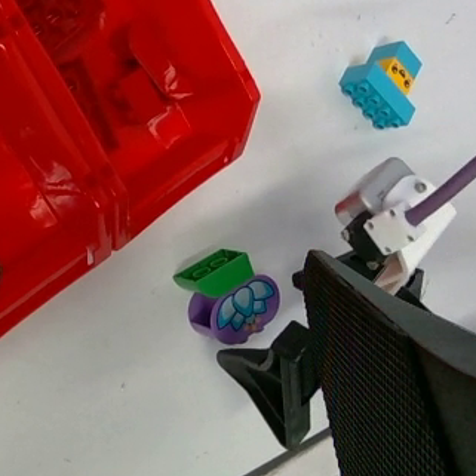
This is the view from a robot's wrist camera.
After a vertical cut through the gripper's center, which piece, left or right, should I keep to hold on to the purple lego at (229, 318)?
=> Right
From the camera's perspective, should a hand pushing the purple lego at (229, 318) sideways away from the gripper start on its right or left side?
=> Left
